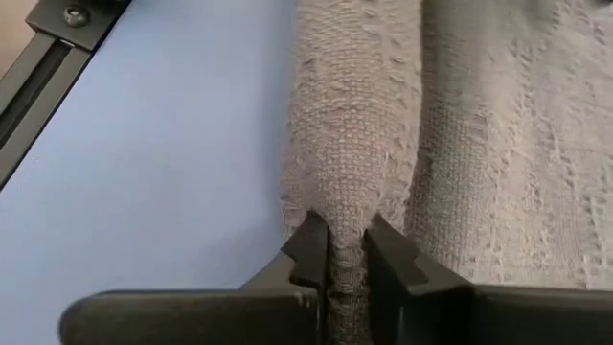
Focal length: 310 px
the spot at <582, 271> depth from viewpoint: 14cm
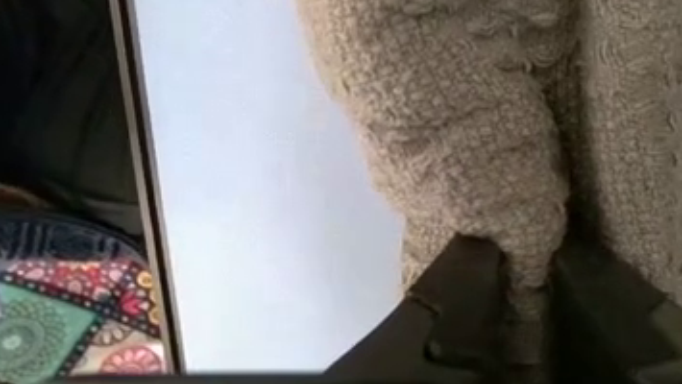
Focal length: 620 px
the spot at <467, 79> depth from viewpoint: 9cm
